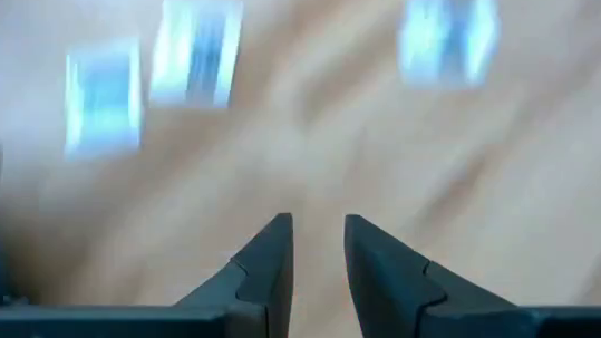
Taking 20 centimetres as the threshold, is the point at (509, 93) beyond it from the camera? Yep.
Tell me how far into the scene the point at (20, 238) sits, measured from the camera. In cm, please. 22.4 centimetres.
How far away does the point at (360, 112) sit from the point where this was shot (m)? 0.254 metres.
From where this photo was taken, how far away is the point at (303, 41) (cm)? 26.5 centimetres.
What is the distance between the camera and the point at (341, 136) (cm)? 24.9 centimetres.
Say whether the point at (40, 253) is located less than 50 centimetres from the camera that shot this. Yep.
